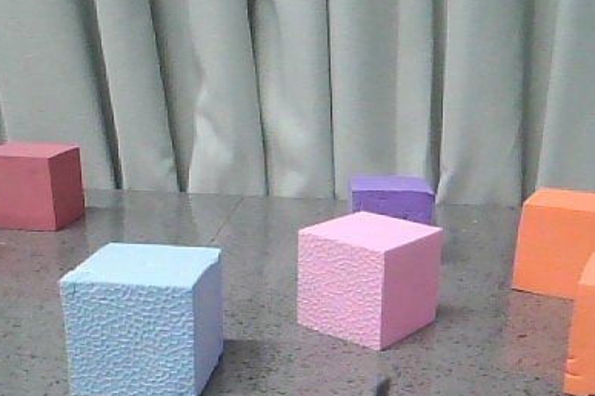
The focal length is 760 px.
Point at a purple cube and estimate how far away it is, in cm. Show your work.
Location: (405, 197)
Edge pixels: (351, 200), (432, 200)
Size in the image = 432 − 351 = 81 px
True size ≈ 5.9 cm
Distance from the camera = focal length × true size / size in the image = 760 × 5.9 / 81 = 55.4 cm
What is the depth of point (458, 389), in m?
0.381
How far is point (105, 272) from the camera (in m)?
0.353
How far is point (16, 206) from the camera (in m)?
0.616
